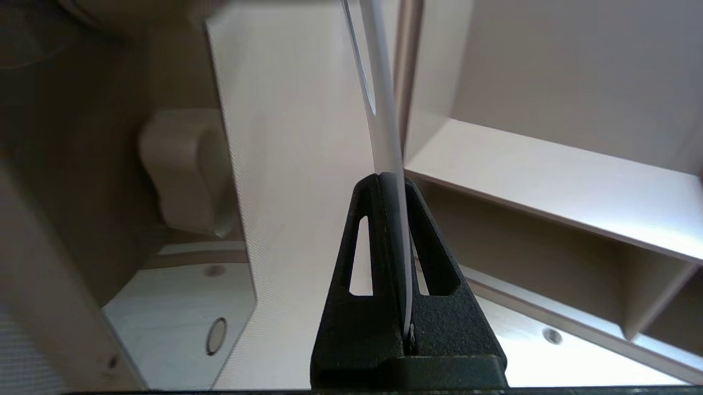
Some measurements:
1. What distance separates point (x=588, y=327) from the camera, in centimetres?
104.1
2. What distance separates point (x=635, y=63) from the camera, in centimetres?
99.9
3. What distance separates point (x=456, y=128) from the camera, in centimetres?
133.1
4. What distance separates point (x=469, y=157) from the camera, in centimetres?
118.5
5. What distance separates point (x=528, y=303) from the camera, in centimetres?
112.4
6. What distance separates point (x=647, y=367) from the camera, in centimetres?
98.7
